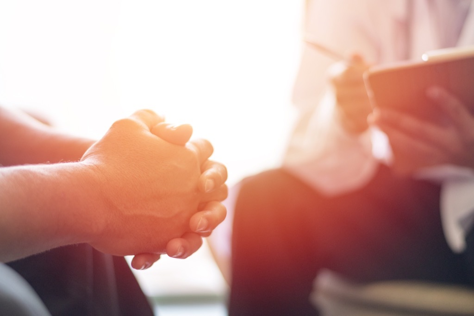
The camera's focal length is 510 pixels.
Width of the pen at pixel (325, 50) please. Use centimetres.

0.9 cm

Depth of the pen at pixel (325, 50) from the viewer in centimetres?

69.4 cm

